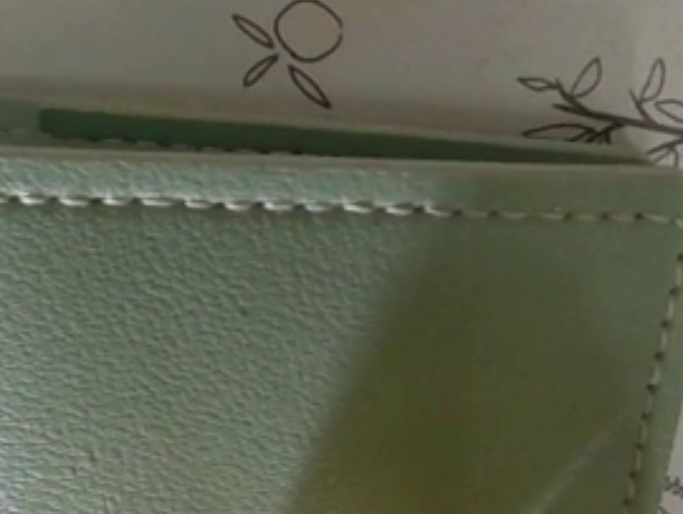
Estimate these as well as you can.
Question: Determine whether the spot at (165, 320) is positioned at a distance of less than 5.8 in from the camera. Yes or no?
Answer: yes

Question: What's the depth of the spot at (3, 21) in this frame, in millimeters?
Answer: 90 mm

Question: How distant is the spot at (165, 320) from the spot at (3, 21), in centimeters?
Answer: 3.4 cm

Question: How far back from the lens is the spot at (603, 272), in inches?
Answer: 3.0 in

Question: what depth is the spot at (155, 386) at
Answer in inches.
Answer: 3.0 in

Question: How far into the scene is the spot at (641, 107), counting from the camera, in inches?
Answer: 3.6 in

